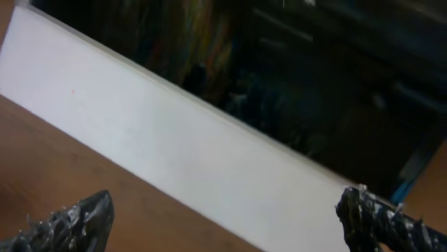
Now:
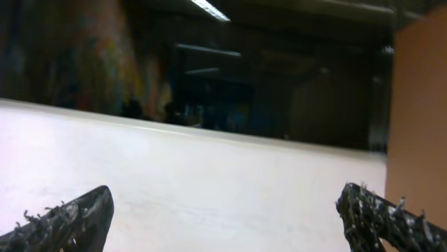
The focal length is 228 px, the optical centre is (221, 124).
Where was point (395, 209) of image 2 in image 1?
on the gripper
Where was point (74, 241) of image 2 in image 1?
on the gripper
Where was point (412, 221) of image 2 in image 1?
on the gripper
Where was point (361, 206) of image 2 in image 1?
on the gripper
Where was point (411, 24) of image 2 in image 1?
out of view
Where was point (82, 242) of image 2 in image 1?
on the gripper
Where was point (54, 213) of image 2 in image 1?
on the gripper
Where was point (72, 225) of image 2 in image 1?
on the gripper
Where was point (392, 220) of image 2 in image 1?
on the gripper
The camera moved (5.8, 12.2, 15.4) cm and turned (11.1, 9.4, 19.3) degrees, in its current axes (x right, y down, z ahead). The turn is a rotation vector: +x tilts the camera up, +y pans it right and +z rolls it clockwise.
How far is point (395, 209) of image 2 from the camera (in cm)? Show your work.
In image 1: it moves with the camera, so can't triangulate
Depth ≈ 6.8 cm
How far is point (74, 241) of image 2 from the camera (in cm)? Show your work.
In image 1: it moves with the camera, so can't triangulate
Depth ≈ 7.4 cm
